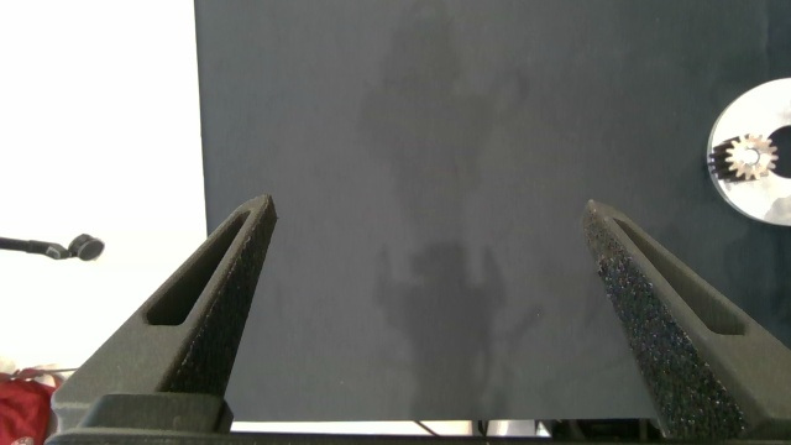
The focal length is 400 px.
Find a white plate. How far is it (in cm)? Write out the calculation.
Position in the image: (773, 198)
Endpoints: (748, 90), (748, 216)
Size in pixels = 216 - 90 = 126 px
True size: about 12.3 cm
Depth = focal length * true size / size in pixels = 400 * 12.3 / 126 = 39.0 cm
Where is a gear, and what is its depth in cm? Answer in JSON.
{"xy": [750, 156], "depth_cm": 36.4}
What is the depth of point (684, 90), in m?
0.405
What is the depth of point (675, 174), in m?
0.405
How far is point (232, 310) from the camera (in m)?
0.092
